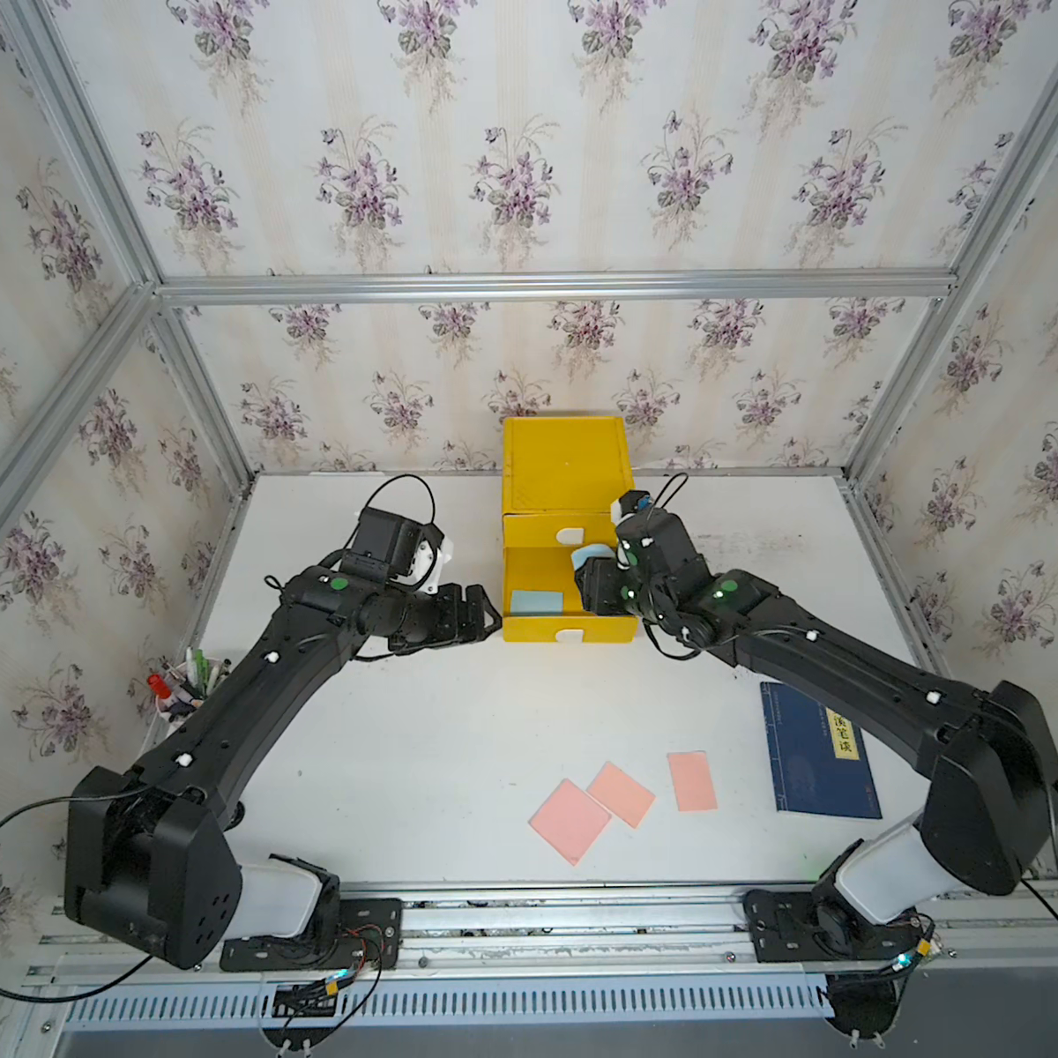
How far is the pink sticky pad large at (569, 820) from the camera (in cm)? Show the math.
Physical span ≈ 8.1 cm
Edges: (546, 843), (592, 798)
Span in the image = √((592 − 546)² + (843 − 798)²) = 64 px
Focal length ≈ 640 px
Depth = focal length × physical span ÷ span in the image = 640 × 8.1 ÷ 64 = 81.0 cm
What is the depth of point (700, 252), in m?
0.955
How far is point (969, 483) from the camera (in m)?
0.998
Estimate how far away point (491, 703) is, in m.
0.934
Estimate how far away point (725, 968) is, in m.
0.733
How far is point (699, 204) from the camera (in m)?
0.907
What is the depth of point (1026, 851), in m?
0.447
